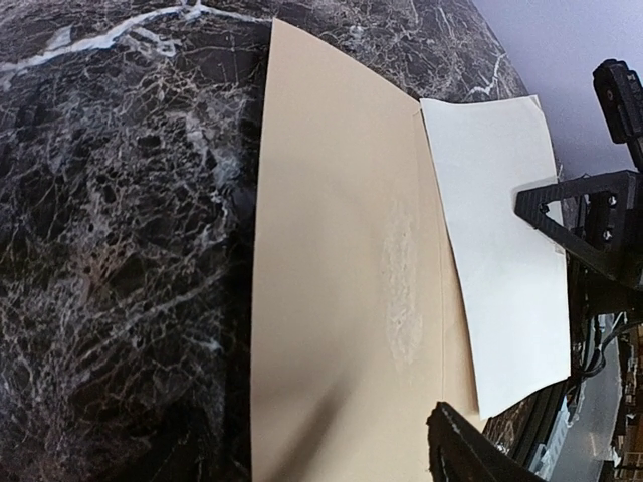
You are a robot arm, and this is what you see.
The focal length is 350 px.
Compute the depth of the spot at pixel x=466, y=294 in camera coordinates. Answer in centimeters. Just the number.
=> 17.6
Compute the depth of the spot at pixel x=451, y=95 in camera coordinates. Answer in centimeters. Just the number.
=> 22.1
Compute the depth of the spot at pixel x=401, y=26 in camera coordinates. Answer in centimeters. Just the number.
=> 20.7
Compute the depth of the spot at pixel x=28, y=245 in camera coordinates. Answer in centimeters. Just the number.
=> 7.6
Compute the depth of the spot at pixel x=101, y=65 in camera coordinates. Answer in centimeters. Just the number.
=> 9.6
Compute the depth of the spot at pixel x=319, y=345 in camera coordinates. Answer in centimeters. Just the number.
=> 12.1
